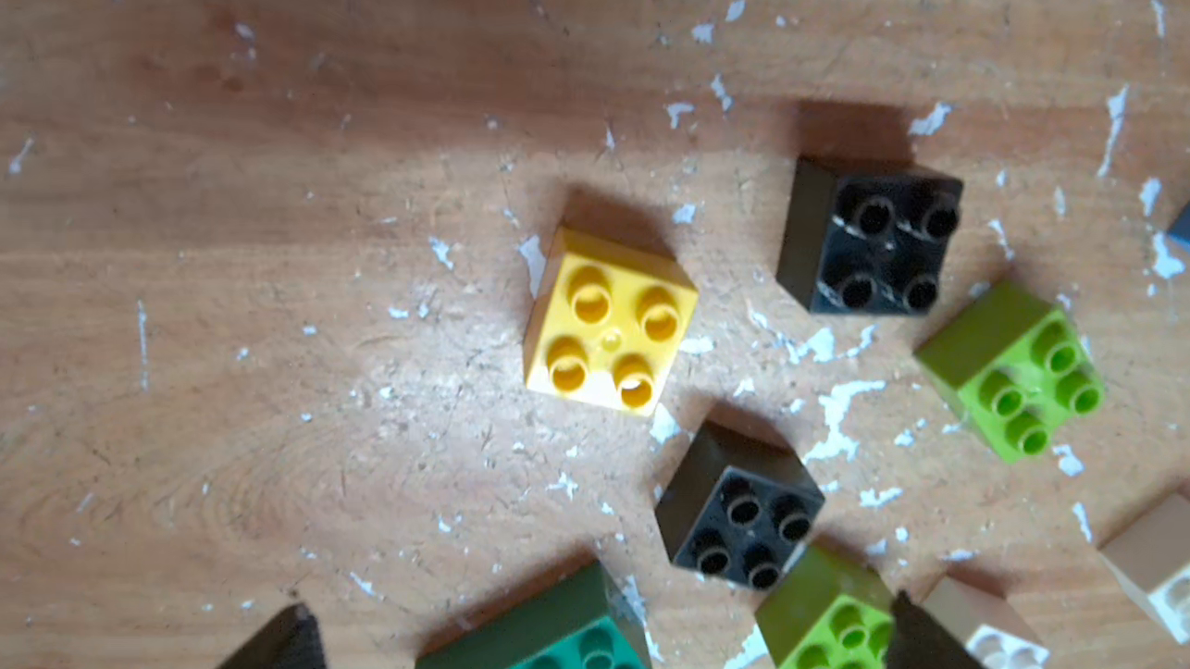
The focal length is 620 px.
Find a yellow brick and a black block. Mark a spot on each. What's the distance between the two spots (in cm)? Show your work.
Yellow brick: at (613, 313), depth ≈ 13.4 cm
Black block: at (872, 213), depth ≈ 13.9 cm
Offset in the image plane ≈ 6.2 cm
Depth offset = 13.9 - 13.4 = 0.5 cm
Distance = sqrt(offset in the image plane^2 + depth offset^2) = sqrt(6.2^2 + 0.5^2) = 6.2 cm
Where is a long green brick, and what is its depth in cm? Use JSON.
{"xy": [551, 667], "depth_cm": 17.1}
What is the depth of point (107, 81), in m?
0.125
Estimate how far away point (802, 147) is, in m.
0.152
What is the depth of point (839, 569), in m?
0.191
